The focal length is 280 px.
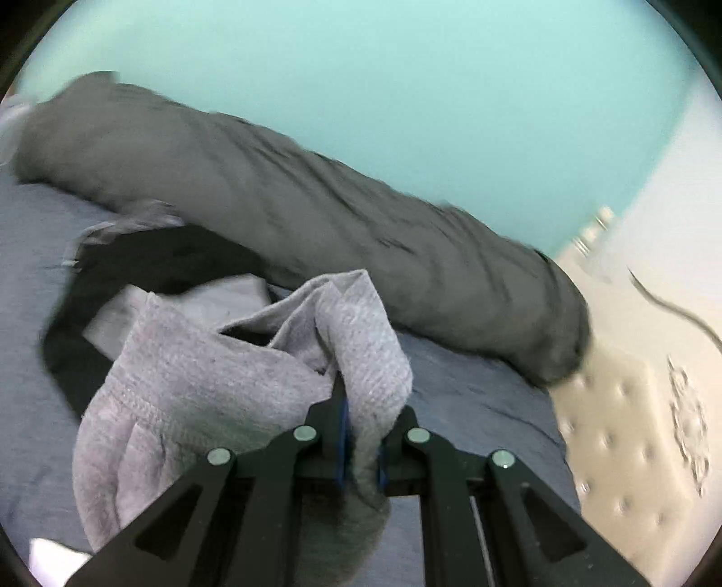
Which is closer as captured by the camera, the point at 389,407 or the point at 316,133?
the point at 389,407

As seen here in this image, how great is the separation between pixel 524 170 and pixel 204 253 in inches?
31.81

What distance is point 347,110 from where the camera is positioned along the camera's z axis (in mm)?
565

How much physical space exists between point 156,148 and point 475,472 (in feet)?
2.201

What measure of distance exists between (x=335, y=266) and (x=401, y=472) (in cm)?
45.2

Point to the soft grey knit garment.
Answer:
(217,389)

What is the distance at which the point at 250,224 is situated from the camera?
1.486 feet

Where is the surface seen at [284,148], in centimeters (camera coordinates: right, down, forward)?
(-17.1, -35.5, 52.4)

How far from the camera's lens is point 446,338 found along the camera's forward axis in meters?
0.588

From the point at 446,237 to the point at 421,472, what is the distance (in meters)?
0.613

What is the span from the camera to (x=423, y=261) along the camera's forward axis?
558 millimetres

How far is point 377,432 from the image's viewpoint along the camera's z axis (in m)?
0.084

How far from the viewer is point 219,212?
0.435 m

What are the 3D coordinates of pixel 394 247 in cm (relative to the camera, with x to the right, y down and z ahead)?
(6.5, -12.4, 54.4)

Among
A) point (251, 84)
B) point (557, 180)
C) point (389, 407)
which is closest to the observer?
point (389, 407)

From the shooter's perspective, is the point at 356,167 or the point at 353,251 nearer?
the point at 353,251

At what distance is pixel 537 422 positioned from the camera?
0.591 m

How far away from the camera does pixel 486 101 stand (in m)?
0.507
